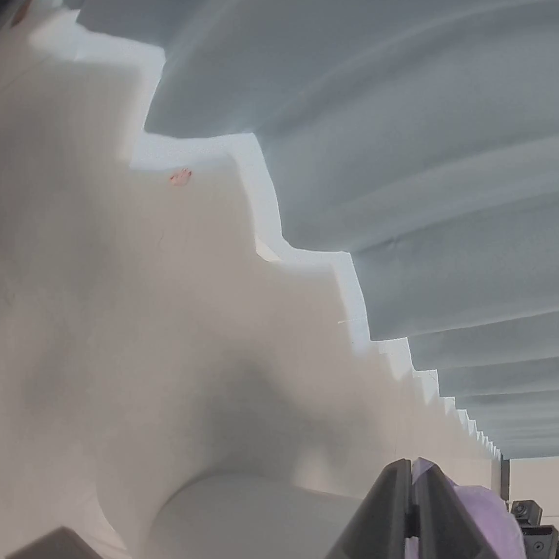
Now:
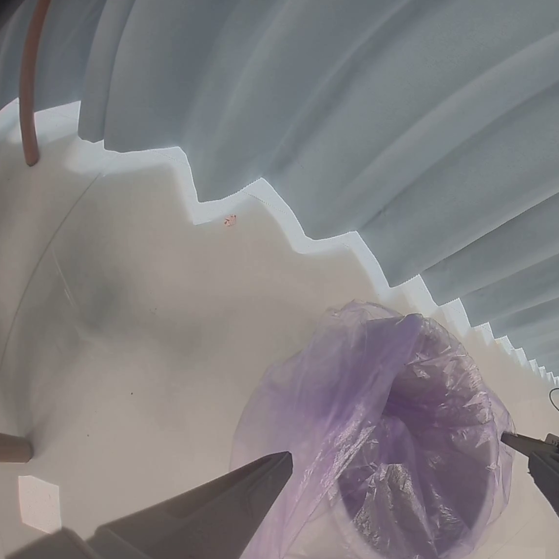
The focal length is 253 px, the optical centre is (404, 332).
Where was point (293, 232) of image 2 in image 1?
[266, 224]
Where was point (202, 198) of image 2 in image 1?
[151, 127]
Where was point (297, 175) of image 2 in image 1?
[299, 149]
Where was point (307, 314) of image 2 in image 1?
[249, 361]
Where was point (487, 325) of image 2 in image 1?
[452, 398]
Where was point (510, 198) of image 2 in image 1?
out of view
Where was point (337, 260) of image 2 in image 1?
[313, 285]
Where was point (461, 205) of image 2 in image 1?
[503, 272]
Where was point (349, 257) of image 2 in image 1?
[329, 285]
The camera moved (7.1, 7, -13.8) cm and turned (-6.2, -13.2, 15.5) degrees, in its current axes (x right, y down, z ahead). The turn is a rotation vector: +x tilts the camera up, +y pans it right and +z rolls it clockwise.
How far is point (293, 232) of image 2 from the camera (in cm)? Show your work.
Same point in image 1: (266, 224)
Lens distortion: too large to triangulate
Estimated depth ≈ 44.0 cm
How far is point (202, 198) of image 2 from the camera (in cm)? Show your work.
Same point in image 1: (151, 127)
Lens distortion: too large to triangulate
Estimated depth ≈ 28.7 cm
